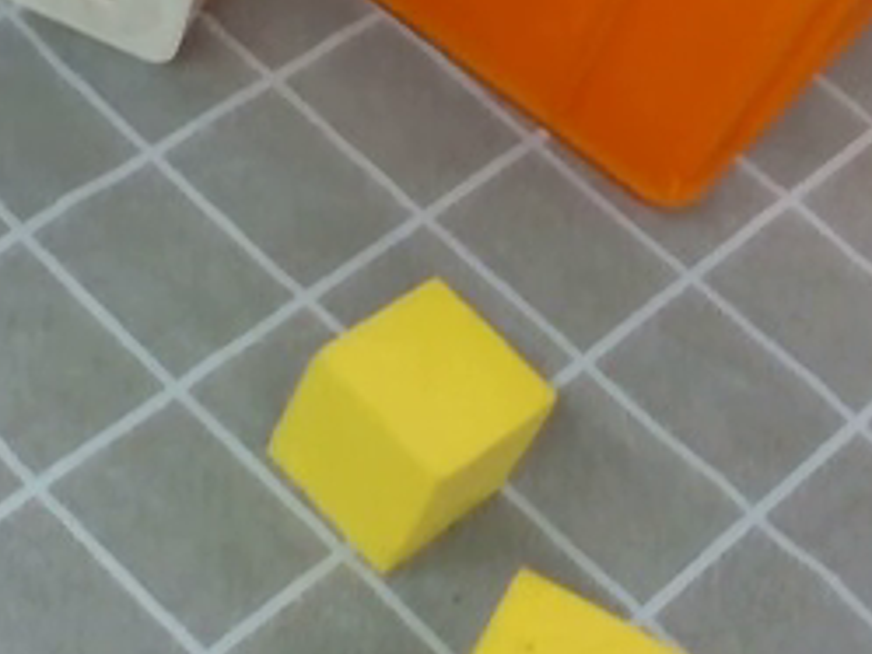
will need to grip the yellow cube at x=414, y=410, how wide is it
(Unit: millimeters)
48 millimeters
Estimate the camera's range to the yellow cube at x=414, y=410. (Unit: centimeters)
40.1 centimeters
